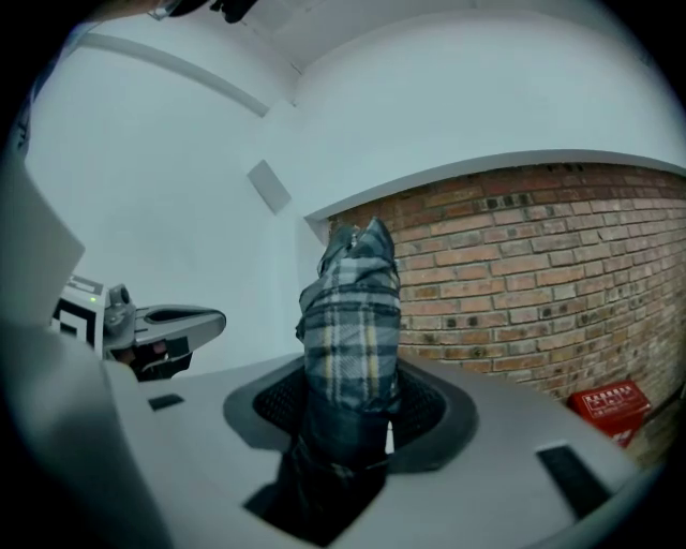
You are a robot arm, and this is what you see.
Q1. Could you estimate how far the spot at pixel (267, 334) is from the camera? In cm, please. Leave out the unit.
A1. 64.8

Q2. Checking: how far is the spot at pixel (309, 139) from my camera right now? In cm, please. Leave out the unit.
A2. 70.9

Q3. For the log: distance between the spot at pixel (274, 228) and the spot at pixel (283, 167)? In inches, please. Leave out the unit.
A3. 11.6

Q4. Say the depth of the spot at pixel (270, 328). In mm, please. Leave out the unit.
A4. 669

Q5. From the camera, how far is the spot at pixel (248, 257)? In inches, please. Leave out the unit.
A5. 24.8

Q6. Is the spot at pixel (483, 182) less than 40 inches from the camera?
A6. Yes

